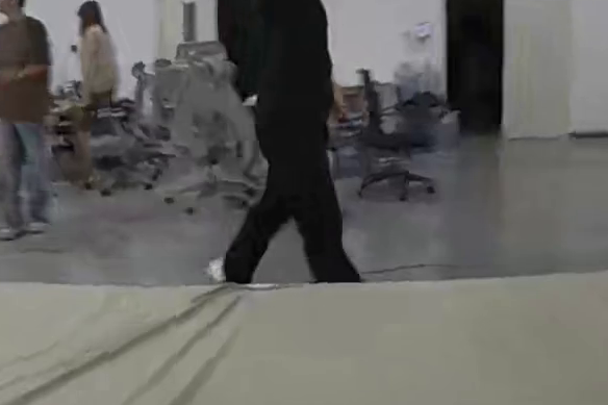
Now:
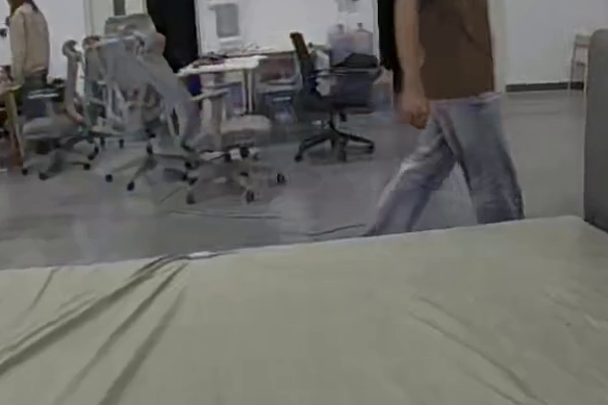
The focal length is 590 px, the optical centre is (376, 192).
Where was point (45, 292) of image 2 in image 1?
[102, 309]
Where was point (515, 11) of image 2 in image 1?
[582, 59]
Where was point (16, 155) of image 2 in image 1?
[79, 170]
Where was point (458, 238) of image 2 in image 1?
[515, 288]
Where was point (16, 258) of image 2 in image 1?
[73, 271]
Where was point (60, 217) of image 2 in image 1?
[119, 234]
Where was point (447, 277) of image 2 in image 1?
[501, 324]
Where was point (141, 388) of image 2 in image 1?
out of view
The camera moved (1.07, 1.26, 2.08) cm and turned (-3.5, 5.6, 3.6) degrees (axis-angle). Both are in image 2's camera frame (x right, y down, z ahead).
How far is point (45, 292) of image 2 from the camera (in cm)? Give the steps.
In image 1: (102, 309)
Lens distortion: too large to triangulate
Depth ≈ 122.6 cm
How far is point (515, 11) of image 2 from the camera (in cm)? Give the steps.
In image 1: (582, 59)
Lens distortion: too large to triangulate
Depth ≈ 714.6 cm
